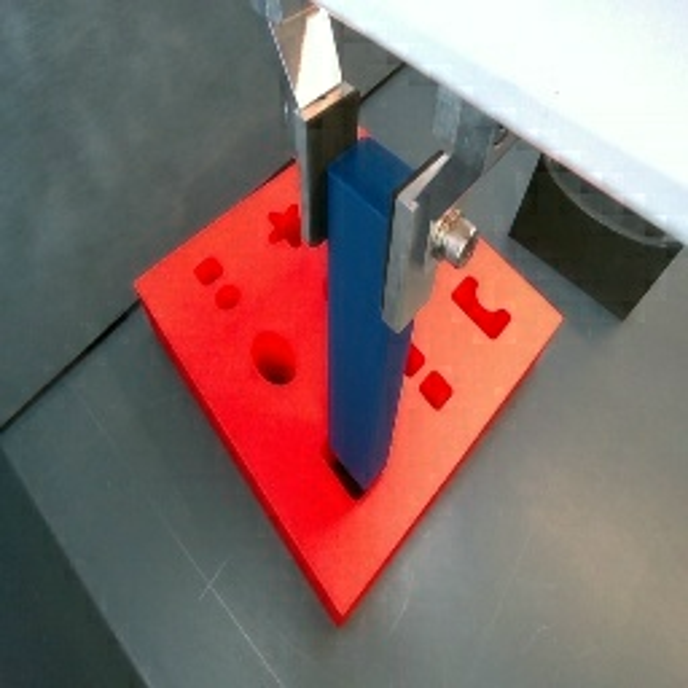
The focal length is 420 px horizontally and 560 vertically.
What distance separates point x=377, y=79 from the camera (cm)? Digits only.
50.5

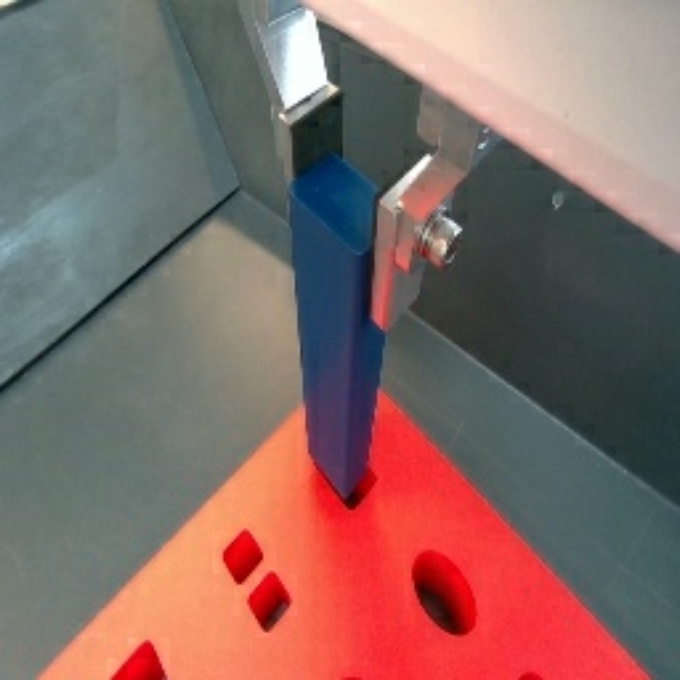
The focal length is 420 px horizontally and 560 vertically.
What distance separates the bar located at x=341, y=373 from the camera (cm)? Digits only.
16.7

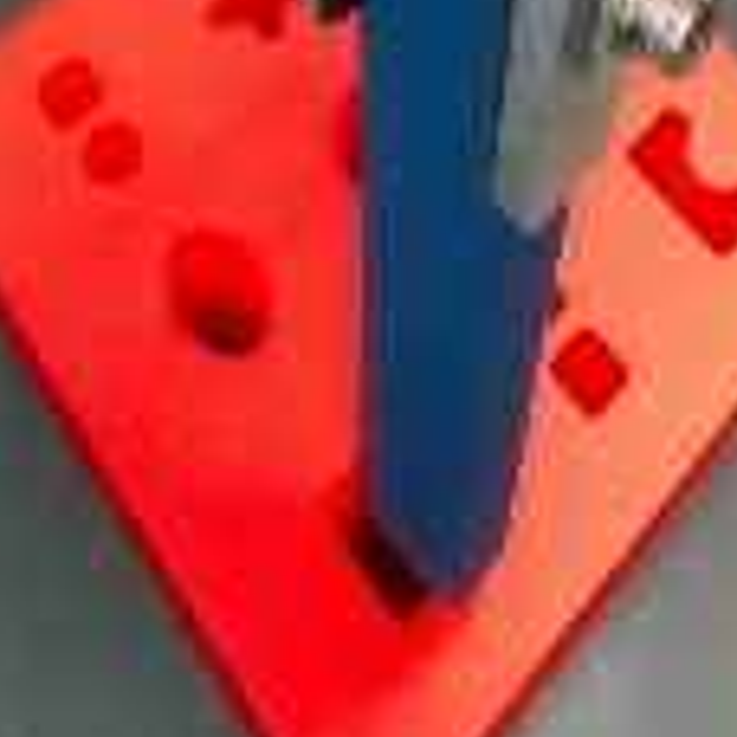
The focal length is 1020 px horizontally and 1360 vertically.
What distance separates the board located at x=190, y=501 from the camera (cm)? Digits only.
28.1

